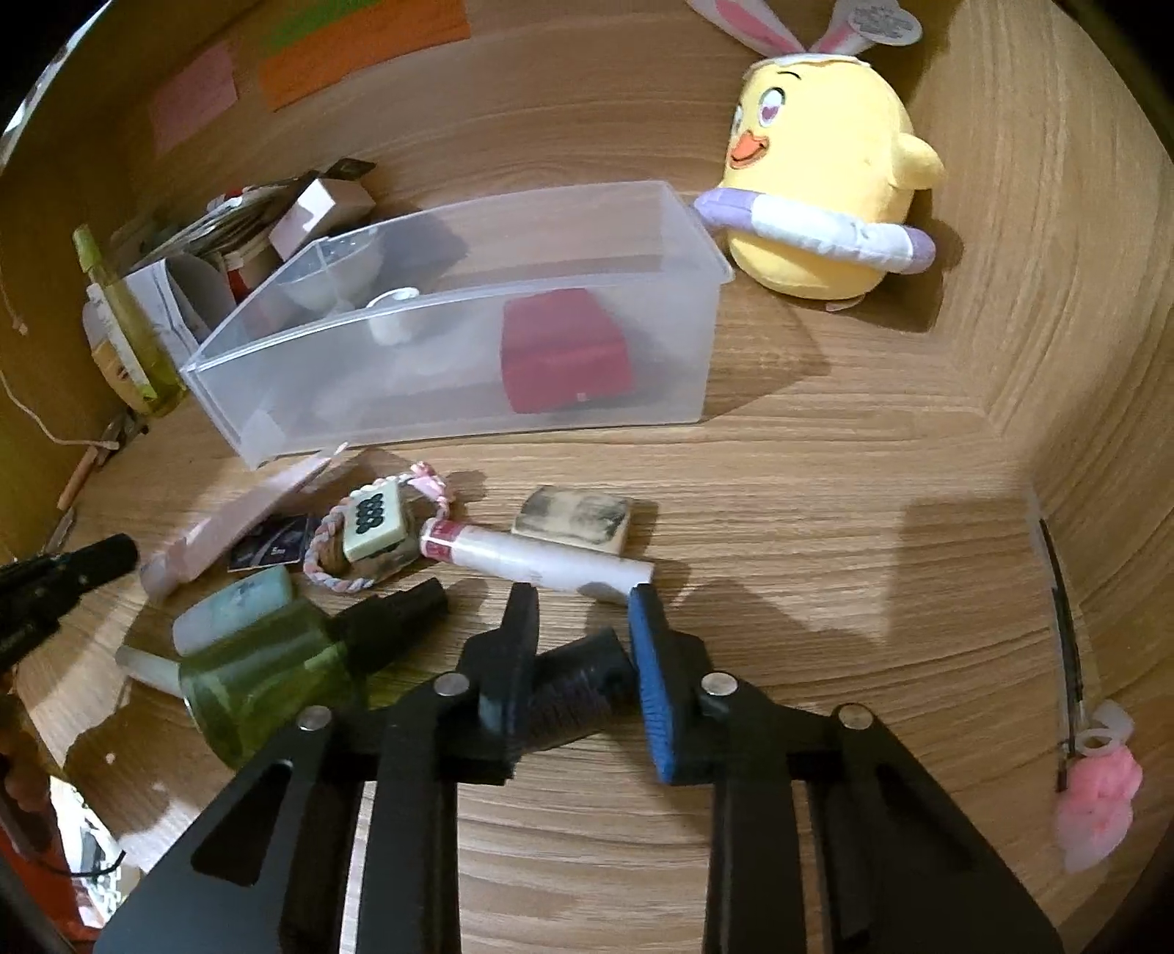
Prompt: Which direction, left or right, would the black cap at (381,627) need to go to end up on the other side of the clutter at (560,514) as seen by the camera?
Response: right

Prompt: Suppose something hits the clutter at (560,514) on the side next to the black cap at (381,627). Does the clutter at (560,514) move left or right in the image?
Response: right

